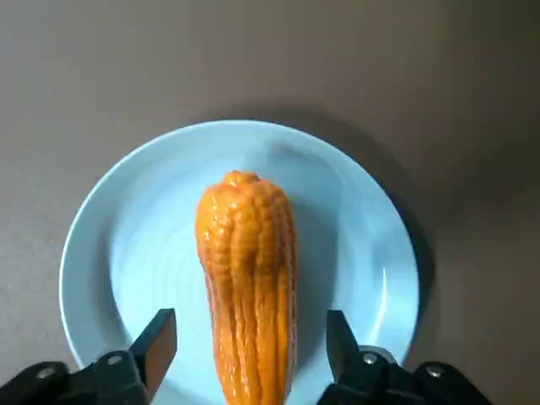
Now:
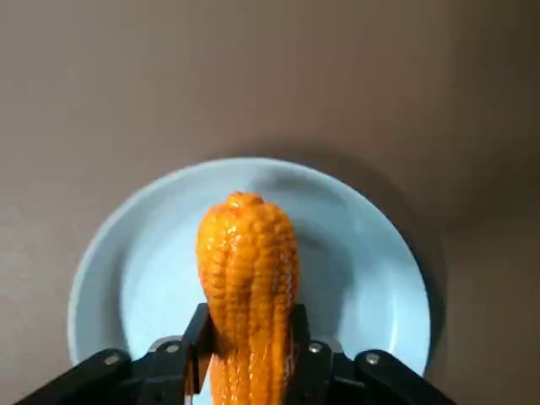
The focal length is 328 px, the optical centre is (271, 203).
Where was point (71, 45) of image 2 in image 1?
[12, 17]
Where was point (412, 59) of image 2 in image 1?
out of view
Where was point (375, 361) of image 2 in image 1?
on the gripper
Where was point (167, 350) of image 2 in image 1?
on the gripper
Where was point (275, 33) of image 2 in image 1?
out of view
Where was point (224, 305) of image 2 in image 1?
moved
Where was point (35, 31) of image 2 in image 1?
out of view
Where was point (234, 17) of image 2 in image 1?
out of view
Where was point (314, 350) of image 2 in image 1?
on the gripper
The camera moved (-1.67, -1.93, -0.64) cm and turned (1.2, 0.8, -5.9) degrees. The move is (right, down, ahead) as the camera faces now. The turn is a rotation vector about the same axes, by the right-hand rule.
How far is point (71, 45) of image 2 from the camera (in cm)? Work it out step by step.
Match in image 1: (12, 17)
Lens distortion: small
Without the rotation = (12, 17) rotated by (-1.2, -0.8, 5.9) degrees = (28, -2)
Parallax in y = -2 − 45 = -47 px
Pixels from centre = -2 − 203 = -205 px
Depth = (focal length × move down − pixels from centre × move ahead) / parallax = (328 × (-1.93) − (-205) × (-0.64)) / (-47) = (-633.04 − 131.2) / (-47) = -764.24 / (-47) = 16.3 cm
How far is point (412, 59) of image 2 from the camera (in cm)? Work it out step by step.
Match in image 1: out of view, so can't triangulate
Depth ≈ 16.9 cm
